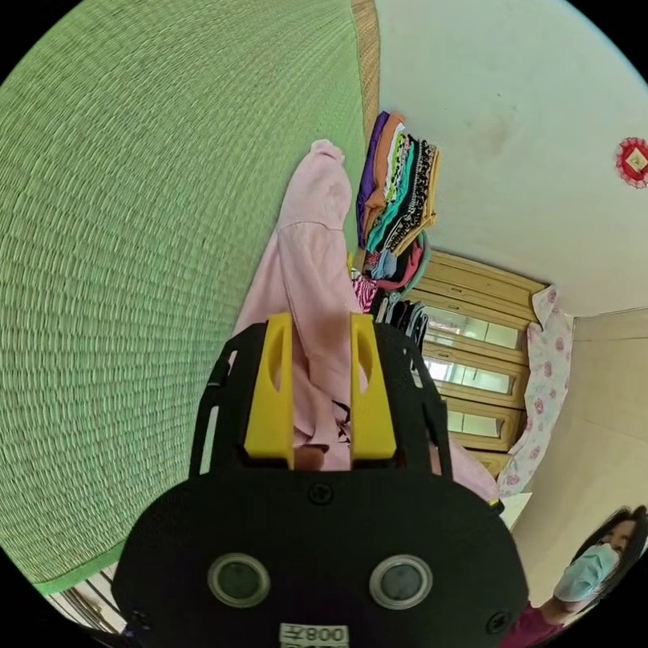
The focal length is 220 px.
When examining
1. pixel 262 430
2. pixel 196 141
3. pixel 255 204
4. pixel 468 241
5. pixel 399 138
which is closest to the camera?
pixel 262 430

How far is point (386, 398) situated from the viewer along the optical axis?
7.7 cm

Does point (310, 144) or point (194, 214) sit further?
point (310, 144)

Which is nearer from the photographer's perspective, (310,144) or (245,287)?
(245,287)

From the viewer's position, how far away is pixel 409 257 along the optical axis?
4.337ft

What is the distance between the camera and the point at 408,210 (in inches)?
26.28

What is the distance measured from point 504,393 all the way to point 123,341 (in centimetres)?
237.0

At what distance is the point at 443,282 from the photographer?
1732mm

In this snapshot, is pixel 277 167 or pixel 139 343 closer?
pixel 139 343

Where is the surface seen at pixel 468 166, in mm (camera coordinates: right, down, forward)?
(728, -789, 821)

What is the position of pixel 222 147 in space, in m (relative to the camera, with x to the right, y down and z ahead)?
(-0.064, -0.112, 0.108)

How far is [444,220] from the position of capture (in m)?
1.369

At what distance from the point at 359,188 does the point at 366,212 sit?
92mm

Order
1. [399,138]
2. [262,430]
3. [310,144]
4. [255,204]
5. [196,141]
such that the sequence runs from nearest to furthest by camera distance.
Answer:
[262,430] < [196,141] < [255,204] < [310,144] < [399,138]

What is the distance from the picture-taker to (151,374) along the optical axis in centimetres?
9.8

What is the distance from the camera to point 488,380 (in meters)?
1.652

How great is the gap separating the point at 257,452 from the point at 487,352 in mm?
2163

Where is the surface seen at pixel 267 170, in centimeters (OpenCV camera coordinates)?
(-4.8, -13.1, 16.2)

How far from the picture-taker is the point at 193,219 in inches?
4.23

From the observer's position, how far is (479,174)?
0.840 metres

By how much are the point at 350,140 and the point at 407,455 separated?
0.584 metres

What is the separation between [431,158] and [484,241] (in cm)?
113.7

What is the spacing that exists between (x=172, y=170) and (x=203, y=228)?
41mm
